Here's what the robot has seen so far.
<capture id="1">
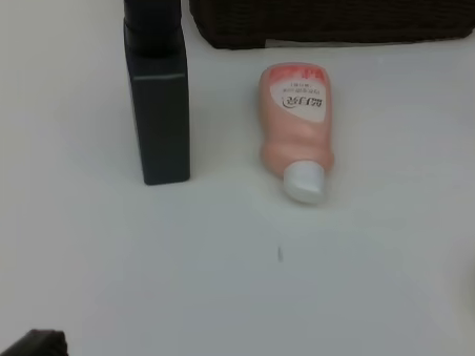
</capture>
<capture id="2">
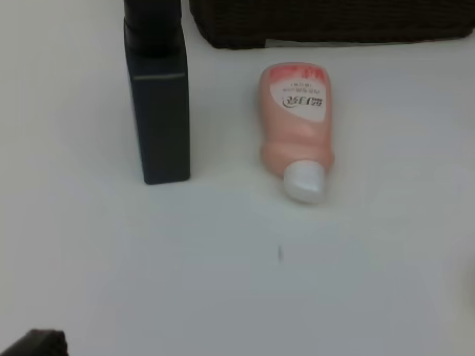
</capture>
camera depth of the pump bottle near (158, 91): 0.377 m
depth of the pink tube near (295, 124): 0.447 m
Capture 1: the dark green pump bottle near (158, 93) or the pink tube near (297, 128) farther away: the pink tube
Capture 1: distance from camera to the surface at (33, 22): 0.538 m
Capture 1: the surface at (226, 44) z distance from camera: 0.530 m
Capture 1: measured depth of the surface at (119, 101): 0.493 m
